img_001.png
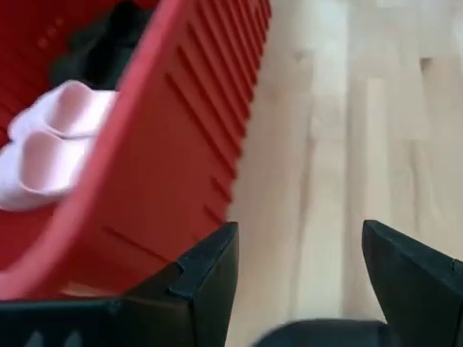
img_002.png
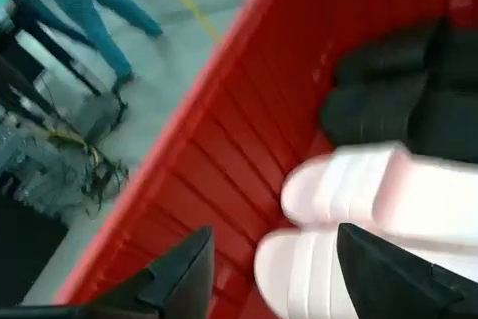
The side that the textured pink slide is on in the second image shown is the right.
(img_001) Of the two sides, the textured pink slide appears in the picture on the left.
